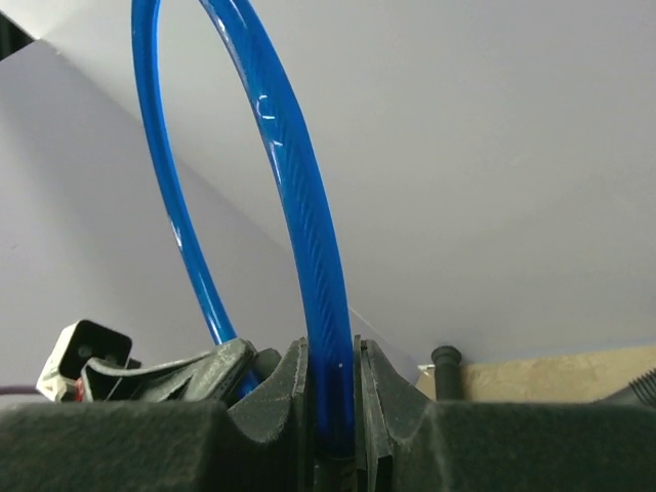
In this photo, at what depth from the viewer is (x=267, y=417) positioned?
8.1 centimetres

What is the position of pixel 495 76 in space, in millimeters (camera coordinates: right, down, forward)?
(163, -164, 426)

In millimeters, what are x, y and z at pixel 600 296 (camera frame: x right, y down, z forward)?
(341, 63, 541)

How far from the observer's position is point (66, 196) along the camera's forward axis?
0.723 metres

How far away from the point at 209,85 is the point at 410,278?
430 millimetres

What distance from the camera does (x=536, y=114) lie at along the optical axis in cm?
42.8

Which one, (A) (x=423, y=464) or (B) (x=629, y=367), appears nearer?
(A) (x=423, y=464)

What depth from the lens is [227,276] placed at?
2.642 ft

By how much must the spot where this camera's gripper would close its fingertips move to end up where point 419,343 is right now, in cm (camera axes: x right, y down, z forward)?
(17.6, 15.2, 71.0)

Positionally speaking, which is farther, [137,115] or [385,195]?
[137,115]

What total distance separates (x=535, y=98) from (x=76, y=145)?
2.314ft

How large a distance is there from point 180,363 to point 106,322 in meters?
0.536

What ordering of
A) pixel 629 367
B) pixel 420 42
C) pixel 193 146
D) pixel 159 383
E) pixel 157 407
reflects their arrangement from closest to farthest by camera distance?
pixel 157 407 < pixel 159 383 < pixel 420 42 < pixel 629 367 < pixel 193 146

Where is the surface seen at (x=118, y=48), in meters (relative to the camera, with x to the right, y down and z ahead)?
(-0.332, -0.313, 0.714)

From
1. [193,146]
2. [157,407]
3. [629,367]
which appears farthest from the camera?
[193,146]

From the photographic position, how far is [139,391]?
24.1 centimetres

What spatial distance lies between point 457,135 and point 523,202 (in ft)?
0.362

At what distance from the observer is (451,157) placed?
52.1 cm

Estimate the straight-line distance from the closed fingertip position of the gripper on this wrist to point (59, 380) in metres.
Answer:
0.210

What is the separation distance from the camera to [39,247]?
2.243 ft

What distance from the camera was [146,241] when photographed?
2.492 feet

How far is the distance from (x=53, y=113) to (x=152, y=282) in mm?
327

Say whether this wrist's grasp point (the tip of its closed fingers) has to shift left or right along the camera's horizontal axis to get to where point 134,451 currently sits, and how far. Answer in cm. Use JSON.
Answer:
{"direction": "left", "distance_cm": 1.6}

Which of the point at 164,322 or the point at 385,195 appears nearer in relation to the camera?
the point at 385,195

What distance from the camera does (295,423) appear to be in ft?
0.256

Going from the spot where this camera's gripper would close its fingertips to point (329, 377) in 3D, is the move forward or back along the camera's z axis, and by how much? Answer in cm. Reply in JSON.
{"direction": "back", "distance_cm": 2.3}

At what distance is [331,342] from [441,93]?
0.415 metres
